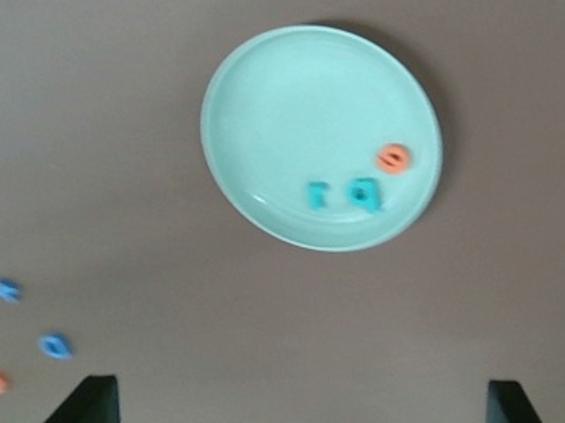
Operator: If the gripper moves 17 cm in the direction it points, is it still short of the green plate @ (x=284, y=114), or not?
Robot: yes
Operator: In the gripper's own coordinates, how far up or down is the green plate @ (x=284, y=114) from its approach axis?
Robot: Go 5.9 cm up.
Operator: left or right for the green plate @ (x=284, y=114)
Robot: I'd say left.
